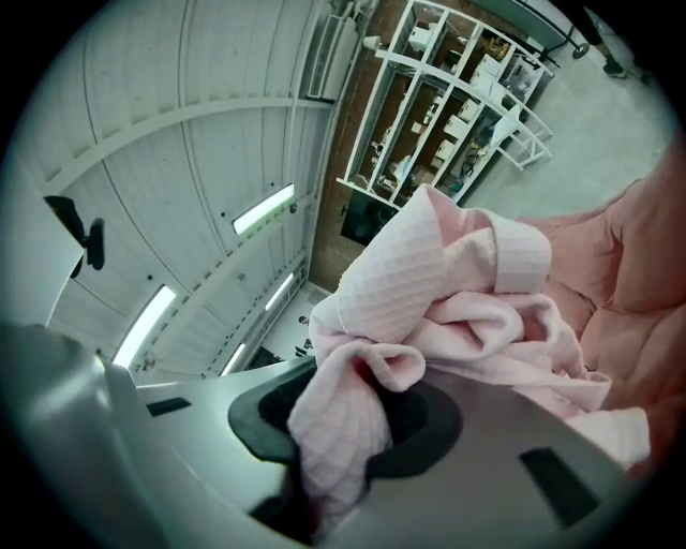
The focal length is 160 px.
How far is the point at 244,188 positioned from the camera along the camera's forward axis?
6.970 feet

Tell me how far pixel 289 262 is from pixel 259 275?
1.630 metres

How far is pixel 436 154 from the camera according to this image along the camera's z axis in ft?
6.736

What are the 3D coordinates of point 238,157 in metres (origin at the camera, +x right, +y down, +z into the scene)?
(-1.496, -1.674, 1.678)

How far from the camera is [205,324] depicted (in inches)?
101.57

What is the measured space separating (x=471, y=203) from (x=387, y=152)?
5.286 ft

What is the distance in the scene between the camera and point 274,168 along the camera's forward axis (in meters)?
2.485

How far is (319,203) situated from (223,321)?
3927 millimetres

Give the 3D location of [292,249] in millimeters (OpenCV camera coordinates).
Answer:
(-1807, -959, 5117)

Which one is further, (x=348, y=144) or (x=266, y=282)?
(x=266, y=282)

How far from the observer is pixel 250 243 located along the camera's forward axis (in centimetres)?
287.6

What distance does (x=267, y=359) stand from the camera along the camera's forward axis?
540.6 cm

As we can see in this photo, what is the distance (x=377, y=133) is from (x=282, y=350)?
6909 millimetres

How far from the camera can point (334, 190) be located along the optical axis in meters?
3.885

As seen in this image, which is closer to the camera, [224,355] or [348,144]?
[348,144]

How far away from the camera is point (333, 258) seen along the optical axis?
5.871 metres

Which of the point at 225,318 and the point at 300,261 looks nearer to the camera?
the point at 225,318
